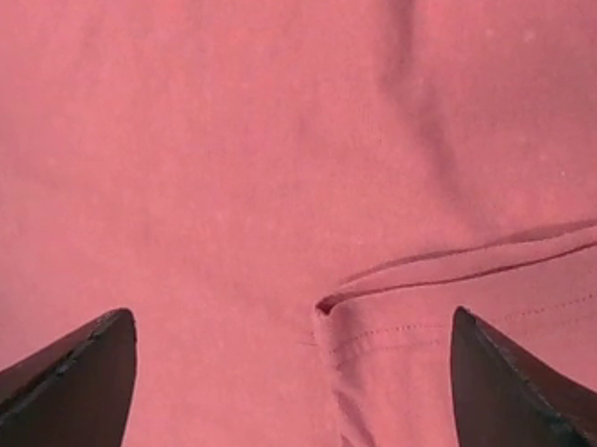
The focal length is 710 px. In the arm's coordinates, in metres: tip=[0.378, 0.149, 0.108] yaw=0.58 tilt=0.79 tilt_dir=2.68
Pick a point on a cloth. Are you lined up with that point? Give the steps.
Cloth: pixel (290, 85)
Where the gripper would land if it went straight down: (432, 242)
Error right in the picture ≈ -0.051 m
Error up in the picture ≈ 0.050 m
Picture right, in the arm's axes = (cos(yaw), sin(yaw)) = (cos(0.58), sin(0.58)) = (0.836, 0.548)
Picture up, in the arm's axes = (-sin(yaw), cos(yaw)) = (-0.548, 0.836)
Move = error right × picture right + error up × picture up = -0.051 × (0.836, 0.548) + 0.050 × (-0.548, 0.836) = (-0.070, 0.014) m
Goal = tip + move = (0.378, 0.149) + (-0.070, 0.014) = (0.308, 0.163) m
Distance to move = √((-0.070)² + 0.014²) = 0.071 m
Lined up (within 0.02 m)? 0.071 ≥ 0.02, so no
